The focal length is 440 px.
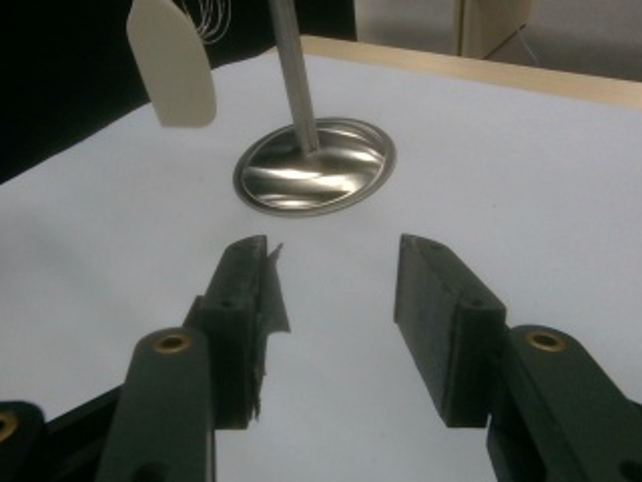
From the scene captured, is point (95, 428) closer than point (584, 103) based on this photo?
Yes

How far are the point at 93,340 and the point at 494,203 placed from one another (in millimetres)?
299

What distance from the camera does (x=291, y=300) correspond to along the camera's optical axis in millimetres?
287

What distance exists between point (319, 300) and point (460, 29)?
1648 mm

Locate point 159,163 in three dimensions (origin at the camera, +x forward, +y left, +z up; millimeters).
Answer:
(436, 166, 79)

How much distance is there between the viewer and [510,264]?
11.10 inches

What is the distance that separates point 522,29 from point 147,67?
211.5 centimetres

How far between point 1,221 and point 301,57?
0.334 meters

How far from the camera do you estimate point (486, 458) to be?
204 millimetres

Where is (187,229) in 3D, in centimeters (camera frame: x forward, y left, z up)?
(35.5, 11.1, 0.9)

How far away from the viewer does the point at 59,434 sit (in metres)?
0.059

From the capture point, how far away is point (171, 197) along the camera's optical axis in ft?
1.284

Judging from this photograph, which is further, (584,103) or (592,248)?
(584,103)

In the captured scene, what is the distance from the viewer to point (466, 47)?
5.459 feet

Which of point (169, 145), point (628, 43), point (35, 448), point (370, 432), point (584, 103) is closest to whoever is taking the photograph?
point (35, 448)

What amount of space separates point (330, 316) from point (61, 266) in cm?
23.5

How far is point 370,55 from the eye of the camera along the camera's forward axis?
56.7cm

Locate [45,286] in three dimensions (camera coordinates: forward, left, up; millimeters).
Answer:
(334, 221, -36)

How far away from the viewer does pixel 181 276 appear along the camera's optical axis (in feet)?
1.045

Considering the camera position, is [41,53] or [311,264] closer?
[311,264]

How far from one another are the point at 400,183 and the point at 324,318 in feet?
0.458

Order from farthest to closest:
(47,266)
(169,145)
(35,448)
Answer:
1. (169,145)
2. (47,266)
3. (35,448)

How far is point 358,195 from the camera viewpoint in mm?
347
